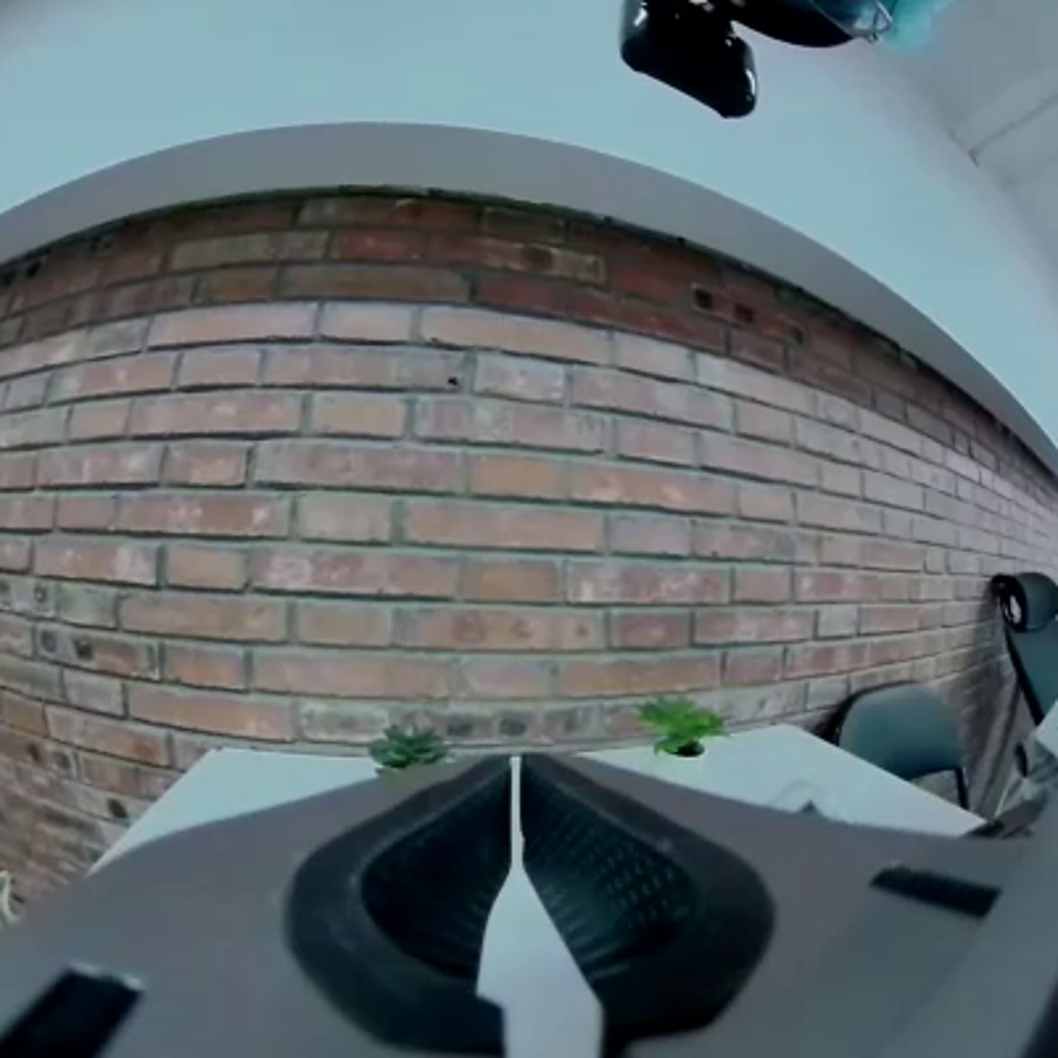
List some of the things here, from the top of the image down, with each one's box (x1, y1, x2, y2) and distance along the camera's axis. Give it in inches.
green potted plant: [638, 697, 726, 757]; 14.6 in
green potted plant: [369, 723, 451, 773]; 12.7 in

